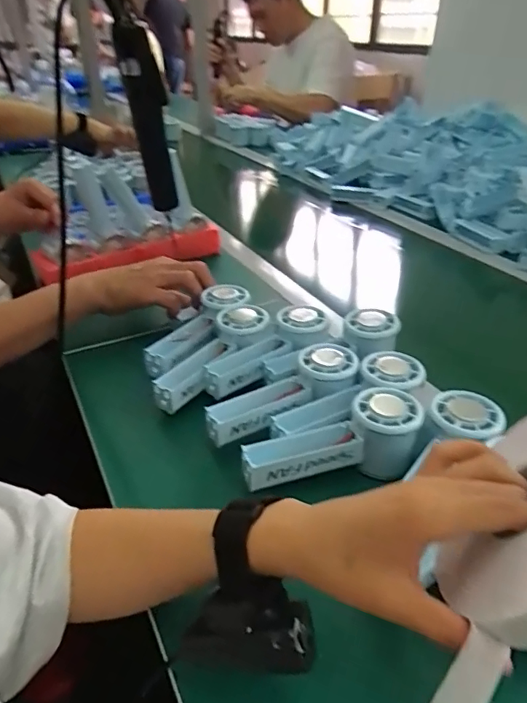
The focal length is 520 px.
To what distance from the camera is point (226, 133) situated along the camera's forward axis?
5.304ft

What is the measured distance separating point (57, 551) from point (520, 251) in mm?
803

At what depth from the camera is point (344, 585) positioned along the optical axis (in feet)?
0.813

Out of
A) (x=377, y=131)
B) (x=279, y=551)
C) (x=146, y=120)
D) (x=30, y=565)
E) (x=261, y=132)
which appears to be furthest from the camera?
(x=261, y=132)

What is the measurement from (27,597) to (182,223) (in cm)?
62.1

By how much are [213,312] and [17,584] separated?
1.132 feet

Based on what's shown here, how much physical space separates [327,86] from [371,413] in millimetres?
1706

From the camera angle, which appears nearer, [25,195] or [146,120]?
[146,120]

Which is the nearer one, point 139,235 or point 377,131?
point 139,235

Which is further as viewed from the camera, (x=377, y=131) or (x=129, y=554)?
(x=377, y=131)

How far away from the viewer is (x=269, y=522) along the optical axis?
285mm

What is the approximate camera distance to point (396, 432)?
1.332 feet

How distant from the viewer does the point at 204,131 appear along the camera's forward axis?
1.704 m

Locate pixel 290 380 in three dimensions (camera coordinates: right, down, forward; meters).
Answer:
(0.025, 0.028, 0.487)

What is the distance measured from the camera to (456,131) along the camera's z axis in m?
1.095

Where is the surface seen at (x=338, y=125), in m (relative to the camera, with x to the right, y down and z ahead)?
(0.198, -0.593, 1.355)

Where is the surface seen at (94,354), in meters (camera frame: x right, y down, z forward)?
(-0.195, 0.004, 0.598)

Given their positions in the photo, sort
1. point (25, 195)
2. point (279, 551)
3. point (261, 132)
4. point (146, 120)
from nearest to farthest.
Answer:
point (279, 551), point (146, 120), point (25, 195), point (261, 132)

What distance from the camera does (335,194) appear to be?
1.102m

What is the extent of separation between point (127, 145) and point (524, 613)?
46.17 inches

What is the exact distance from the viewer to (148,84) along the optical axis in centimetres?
56.0

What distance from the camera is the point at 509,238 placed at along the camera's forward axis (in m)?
0.850

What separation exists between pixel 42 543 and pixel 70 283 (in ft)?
1.140
